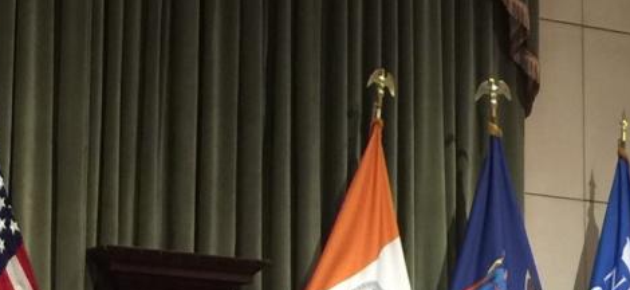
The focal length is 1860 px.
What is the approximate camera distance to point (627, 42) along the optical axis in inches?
403

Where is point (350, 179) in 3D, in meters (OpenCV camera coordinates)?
(0.18, 0.17, 9.23)

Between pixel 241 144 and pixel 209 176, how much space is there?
0.28 m

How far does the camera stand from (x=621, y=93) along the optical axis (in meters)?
10.2

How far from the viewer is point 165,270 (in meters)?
8.47

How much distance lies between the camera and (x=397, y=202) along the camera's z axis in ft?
30.6

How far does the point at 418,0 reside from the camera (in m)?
9.52

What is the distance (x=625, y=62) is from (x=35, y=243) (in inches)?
141

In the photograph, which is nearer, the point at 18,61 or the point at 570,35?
the point at 18,61

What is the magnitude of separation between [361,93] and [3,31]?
73.7 inches

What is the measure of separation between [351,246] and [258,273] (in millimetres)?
479

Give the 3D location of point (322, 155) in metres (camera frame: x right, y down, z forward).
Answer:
(0.04, 0.05, 9.24)

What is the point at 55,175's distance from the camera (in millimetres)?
8484

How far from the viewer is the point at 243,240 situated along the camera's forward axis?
885cm

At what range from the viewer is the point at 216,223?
28.8 feet

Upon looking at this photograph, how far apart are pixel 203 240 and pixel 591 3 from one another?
109 inches

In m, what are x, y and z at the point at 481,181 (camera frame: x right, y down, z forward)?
(0.84, 0.19, 9.39)

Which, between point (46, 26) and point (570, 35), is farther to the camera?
point (570, 35)

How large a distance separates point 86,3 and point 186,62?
0.57 m

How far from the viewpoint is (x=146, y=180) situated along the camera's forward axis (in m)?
8.65
